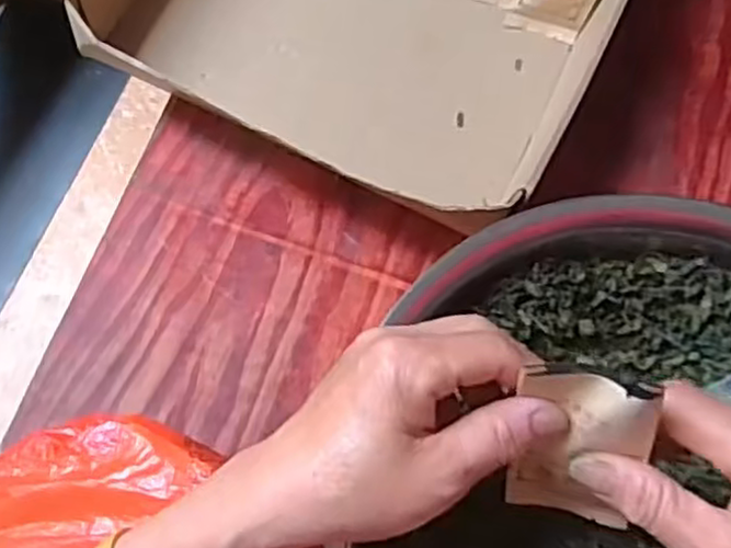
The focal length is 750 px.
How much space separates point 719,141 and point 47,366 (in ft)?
1.57

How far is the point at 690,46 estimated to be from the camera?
0.59 m

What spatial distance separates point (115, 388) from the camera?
0.45 meters

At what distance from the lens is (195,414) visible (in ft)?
1.50

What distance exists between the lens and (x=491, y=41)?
0.57 meters

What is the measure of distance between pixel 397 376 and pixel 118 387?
0.22 m

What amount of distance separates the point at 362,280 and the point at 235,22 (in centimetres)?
21.7

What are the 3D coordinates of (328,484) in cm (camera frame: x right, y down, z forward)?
(-1.8, 8.0, 31.1)

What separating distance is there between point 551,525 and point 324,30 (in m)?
0.35

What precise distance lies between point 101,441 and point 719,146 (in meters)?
0.46

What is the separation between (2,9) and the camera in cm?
103.0

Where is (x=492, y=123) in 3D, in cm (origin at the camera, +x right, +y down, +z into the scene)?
(8.5, -10.8, 54.5)

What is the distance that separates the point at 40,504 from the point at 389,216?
276 mm

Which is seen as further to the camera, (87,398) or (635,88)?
(635,88)

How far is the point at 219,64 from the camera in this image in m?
0.53

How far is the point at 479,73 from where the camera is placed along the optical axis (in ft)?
1.84

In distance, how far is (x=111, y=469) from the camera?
40.8cm

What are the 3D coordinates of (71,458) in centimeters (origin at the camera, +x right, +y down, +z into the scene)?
(-16.5, 10.2, 41.5)

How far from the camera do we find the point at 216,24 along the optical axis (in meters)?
0.54
